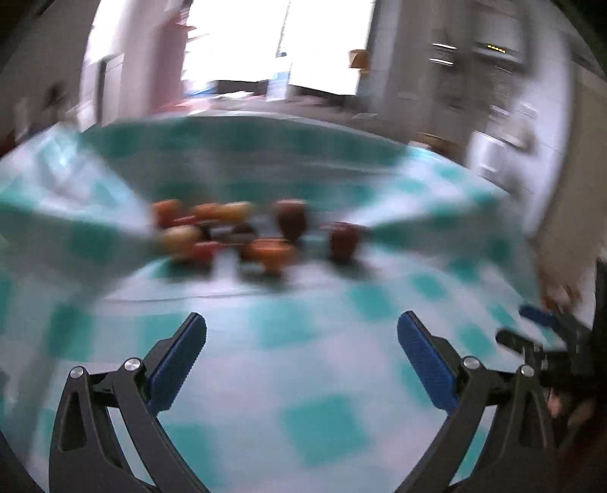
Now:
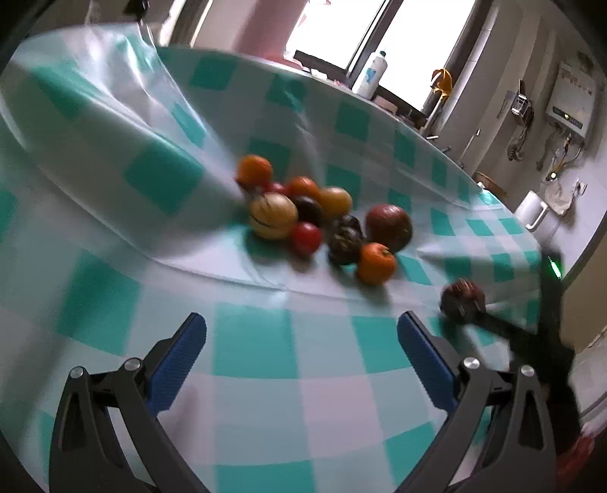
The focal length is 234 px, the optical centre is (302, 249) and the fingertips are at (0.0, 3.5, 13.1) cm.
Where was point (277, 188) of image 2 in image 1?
[182, 219]
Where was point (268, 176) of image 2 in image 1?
[176, 212]
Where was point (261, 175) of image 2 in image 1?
[169, 213]
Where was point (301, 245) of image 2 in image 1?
[204, 259]
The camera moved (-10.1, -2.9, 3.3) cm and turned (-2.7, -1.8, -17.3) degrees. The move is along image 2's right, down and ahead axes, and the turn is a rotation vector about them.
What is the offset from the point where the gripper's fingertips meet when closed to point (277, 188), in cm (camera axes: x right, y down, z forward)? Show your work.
In image 1: (182, 219)
Lens distortion: too large to triangulate
Depth ≈ 24.8 cm
Right of the camera ≈ -2.8 cm
Down from the camera ≈ -6.6 cm
Offset = (right, down, depth) - fingertips = (-2.8, -6.6, 24.8) - (0.0, 3.5, 13.1) = (-2.8, -10.1, 11.7) cm
Is that point where the fingertips would close? no
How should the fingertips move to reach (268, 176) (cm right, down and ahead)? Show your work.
In image 1: (176, 212)
Lens distortion: too large to triangulate
Depth ≈ 24.6 cm
Right of the camera ≈ -3.7 cm
Down from the camera ≈ -8.0 cm
Offset = (right, down, depth) - fingertips = (-3.7, -8.0, 24.6) - (0.0, 3.5, 13.1) = (-3.7, -11.5, 11.5) cm
Is that point where the fingertips would close? no
